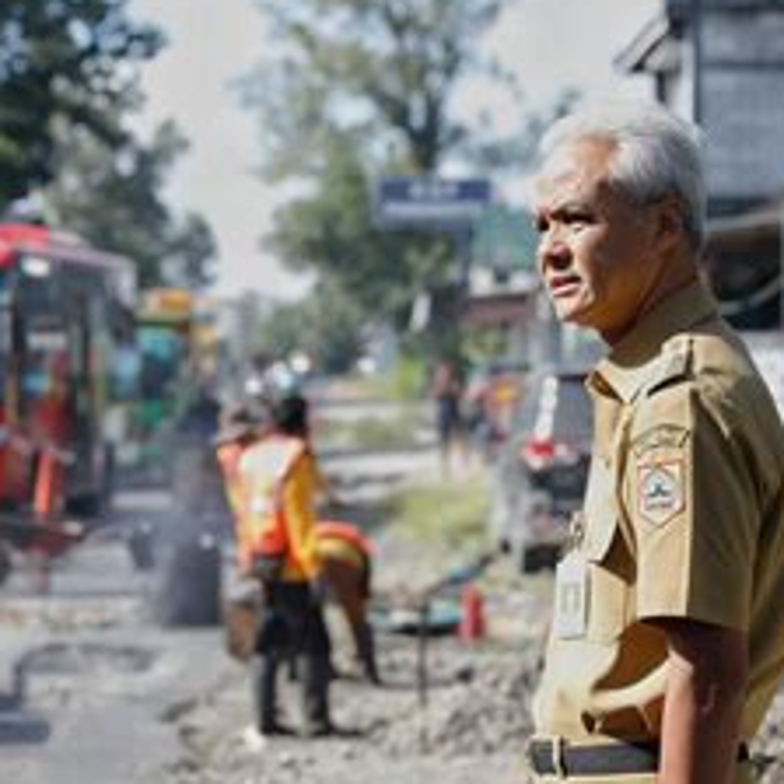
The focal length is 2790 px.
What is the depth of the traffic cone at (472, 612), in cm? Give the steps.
Endpoints: (472, 584), (472, 641)
True size ~ 36.5 cm
Apparent size = 641 - 584 = 57 px
Distance = focal length * true size / apparent size = 2790 * 36.5 / 57 = 1786.6 cm
